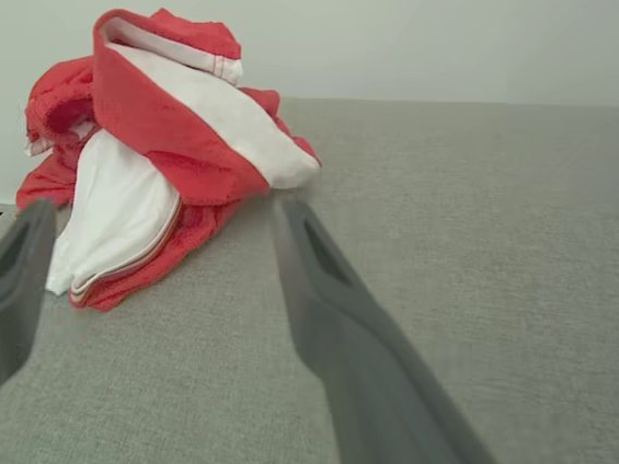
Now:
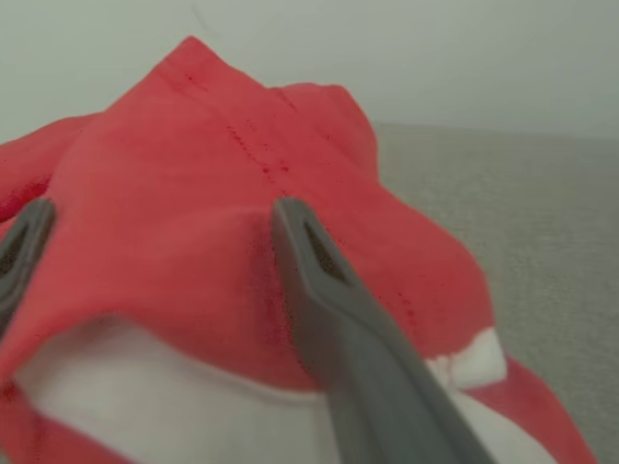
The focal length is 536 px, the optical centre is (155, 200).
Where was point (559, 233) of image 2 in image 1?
[368, 124]
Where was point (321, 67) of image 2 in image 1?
[266, 71]
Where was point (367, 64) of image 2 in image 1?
[296, 67]
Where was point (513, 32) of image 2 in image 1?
[385, 41]
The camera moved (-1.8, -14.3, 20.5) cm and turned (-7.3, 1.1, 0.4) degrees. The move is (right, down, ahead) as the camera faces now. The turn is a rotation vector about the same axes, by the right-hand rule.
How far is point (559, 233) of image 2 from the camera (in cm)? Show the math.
In image 1: (368, 124)
Lens distortion: too large to triangulate
Depth by eye ≈ 25.2 cm
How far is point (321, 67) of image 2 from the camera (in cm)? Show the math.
In image 1: (266, 71)
Lens distortion: small
With the camera's turn undone = (266, 71) rotated by (7.3, -1.1, -0.4) degrees = (258, -4)
Shift in y = -4 - 67 = -71 px
Pixels from centre = -4 - 200 = -204 px
Depth = (focal length · move down - pixels from centre · move ahead) / shift = (536 · (-14.3) - (-204) · 20.5) / (-71) = (-7664.8 - (-4182)) / (-71) = -3482.8 / (-71) = 49.1 cm
